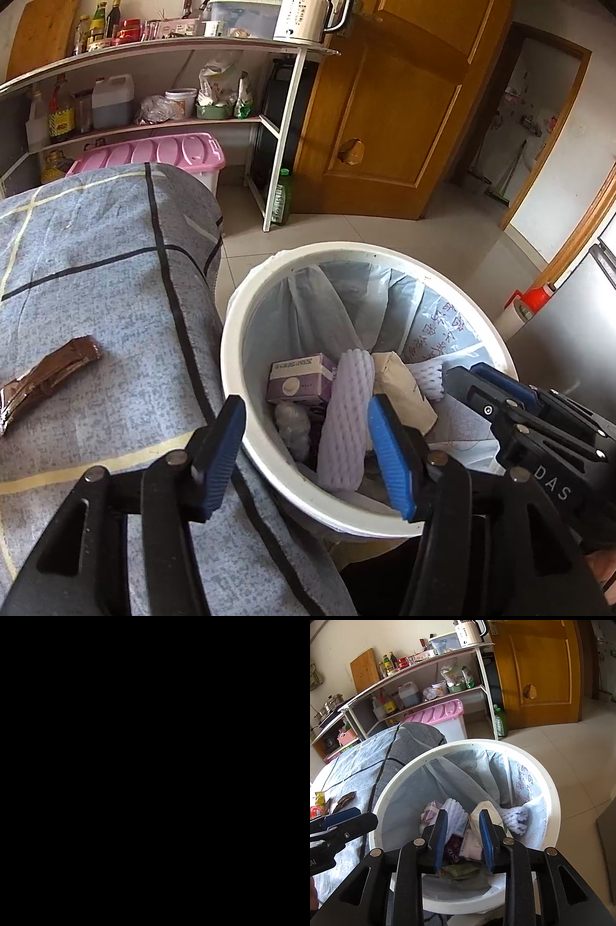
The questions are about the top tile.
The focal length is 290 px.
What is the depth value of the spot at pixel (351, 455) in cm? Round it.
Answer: 18cm
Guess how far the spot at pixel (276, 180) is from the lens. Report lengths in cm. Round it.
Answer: 95cm
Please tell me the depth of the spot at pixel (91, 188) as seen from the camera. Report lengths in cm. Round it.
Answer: 25cm
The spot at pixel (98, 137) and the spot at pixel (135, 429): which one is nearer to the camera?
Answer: the spot at pixel (135, 429)
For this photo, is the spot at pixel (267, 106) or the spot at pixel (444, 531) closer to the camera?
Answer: the spot at pixel (444, 531)
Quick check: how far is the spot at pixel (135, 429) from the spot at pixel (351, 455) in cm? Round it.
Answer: 14cm
